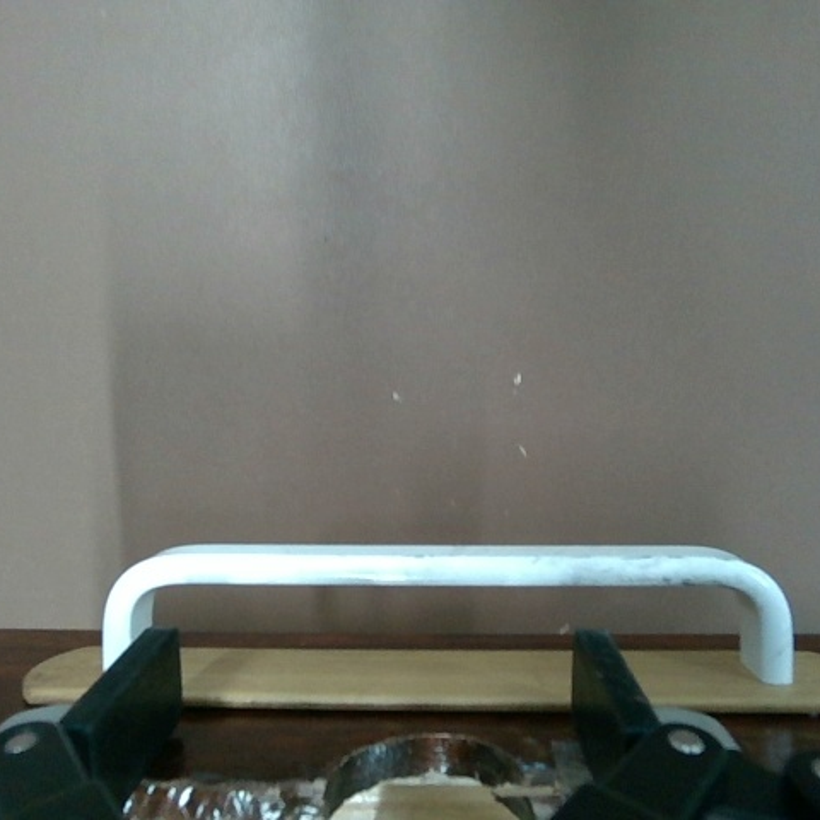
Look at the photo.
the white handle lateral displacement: 37mm left
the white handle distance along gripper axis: 7mm
